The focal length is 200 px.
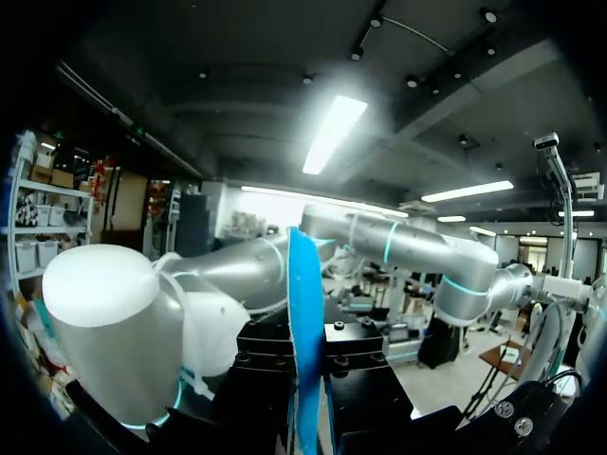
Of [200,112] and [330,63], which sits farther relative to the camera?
[200,112]

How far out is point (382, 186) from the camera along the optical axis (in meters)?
4.894

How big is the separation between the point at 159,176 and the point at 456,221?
8.413 meters

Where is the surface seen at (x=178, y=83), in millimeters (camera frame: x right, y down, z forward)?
(-1895, -2168, 1827)

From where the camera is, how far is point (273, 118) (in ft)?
8.682

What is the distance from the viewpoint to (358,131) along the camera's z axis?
2463 mm

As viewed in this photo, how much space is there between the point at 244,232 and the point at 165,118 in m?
3.265

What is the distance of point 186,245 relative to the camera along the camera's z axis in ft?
5.397

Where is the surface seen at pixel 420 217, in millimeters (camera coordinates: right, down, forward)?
(3138, -431, 5029)

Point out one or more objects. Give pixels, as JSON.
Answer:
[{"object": "insole", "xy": [305, 314]}]

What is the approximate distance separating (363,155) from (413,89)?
1.622m

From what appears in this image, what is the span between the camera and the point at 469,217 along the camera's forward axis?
15.780 feet

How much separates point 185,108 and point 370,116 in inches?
105.48

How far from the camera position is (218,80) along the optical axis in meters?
1.881

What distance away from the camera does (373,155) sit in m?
3.062

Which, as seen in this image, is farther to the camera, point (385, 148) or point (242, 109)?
point (385, 148)

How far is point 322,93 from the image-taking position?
208.6 cm

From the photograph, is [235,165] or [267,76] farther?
[235,165]
